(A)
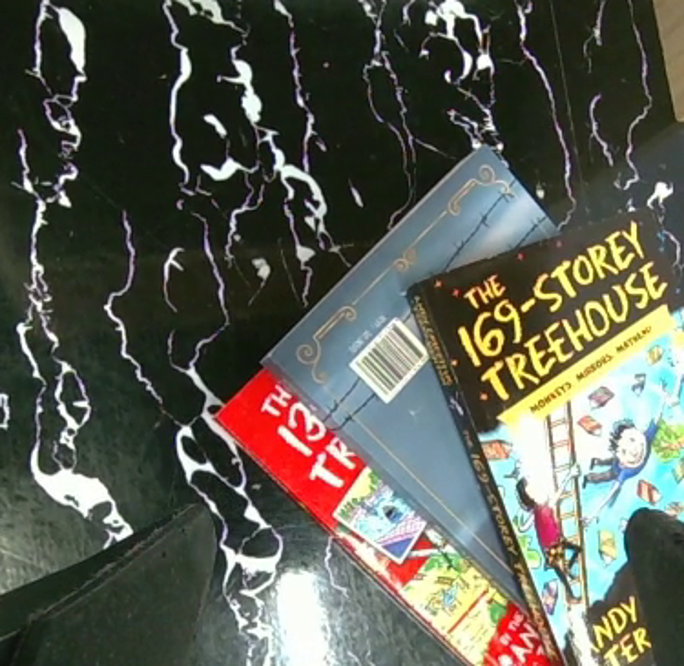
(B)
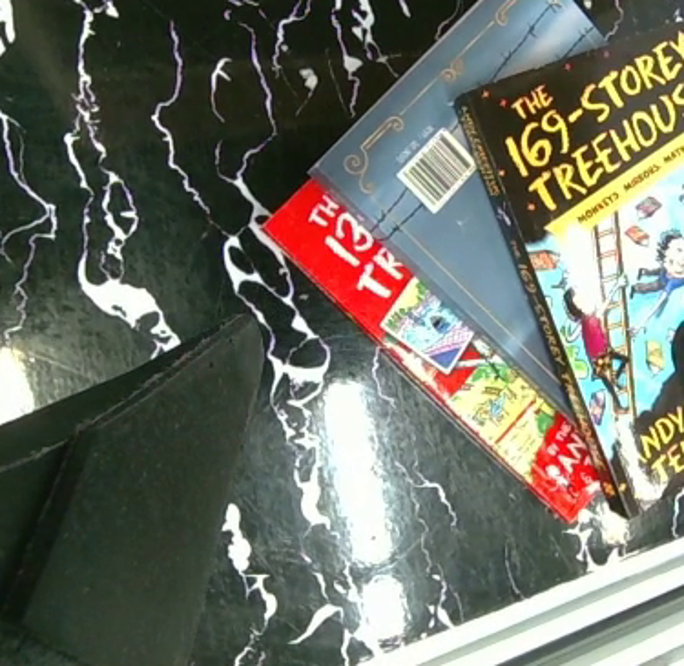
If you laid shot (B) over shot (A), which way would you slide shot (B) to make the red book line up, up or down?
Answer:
Down
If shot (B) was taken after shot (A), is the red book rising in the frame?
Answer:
Yes
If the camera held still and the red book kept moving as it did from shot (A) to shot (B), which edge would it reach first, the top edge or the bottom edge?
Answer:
The top edge
